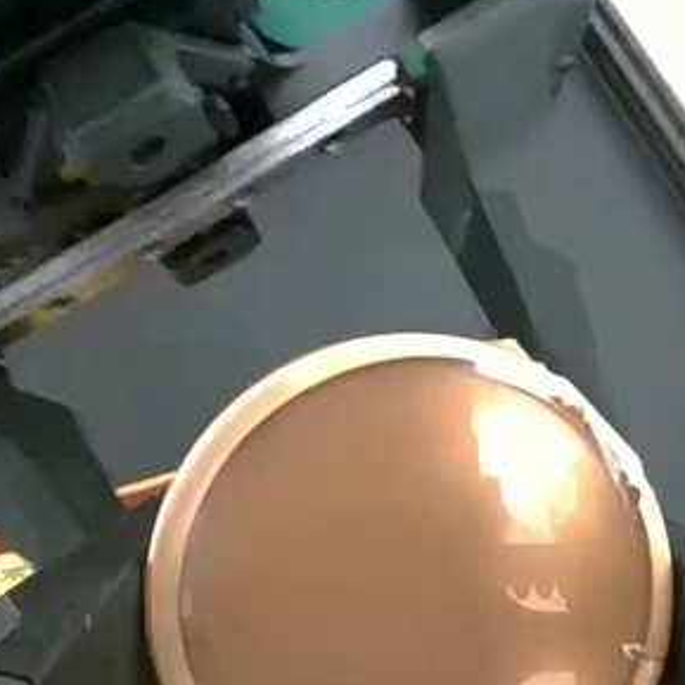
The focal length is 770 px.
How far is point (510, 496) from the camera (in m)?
0.082
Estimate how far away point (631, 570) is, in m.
0.082
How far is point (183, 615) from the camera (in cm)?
8.1
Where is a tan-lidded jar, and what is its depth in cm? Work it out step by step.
Pixel: (408, 553)
Endpoints: (147, 580), (669, 575)
Apparent size = √((669 - 147)² + (580 - 575)²) = 522 px
True size ≈ 5.7 cm
Distance from the camera = focal length × true size / apparent size = 770 × 5.7 / 522 = 8.4 cm
